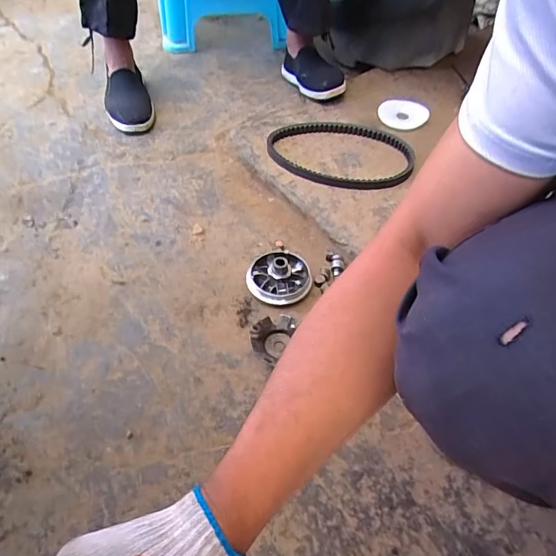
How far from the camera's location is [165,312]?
2.200 ft

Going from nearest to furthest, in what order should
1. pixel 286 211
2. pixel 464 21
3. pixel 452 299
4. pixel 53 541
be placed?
pixel 452 299, pixel 53 541, pixel 286 211, pixel 464 21

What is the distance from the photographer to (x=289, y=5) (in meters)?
0.987

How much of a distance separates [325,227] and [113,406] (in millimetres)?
439

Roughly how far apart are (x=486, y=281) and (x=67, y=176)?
892 millimetres

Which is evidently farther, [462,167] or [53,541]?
[53,541]

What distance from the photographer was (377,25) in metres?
0.990

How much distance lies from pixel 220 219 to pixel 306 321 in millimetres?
509

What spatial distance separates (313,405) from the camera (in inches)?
11.36

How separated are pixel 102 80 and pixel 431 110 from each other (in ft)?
2.733

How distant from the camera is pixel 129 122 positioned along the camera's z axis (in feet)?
3.093

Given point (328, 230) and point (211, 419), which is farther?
point (328, 230)

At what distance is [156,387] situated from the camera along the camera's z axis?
583 mm

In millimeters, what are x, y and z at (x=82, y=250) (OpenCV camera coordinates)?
(-341, -47, 752)

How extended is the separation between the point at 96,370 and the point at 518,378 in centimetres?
55.6

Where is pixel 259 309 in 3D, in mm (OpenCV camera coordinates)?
(-29, 49, 675)

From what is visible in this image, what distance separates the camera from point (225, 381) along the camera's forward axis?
59.4 cm

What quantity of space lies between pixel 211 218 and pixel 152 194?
0.466 ft

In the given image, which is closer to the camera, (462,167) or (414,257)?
(462,167)

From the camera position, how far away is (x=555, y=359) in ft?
0.552

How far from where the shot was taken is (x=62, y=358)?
24.05 inches

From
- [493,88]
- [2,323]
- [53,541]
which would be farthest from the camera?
[2,323]

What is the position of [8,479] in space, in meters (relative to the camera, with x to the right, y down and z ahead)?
(-0.314, 0.236, 0.503)
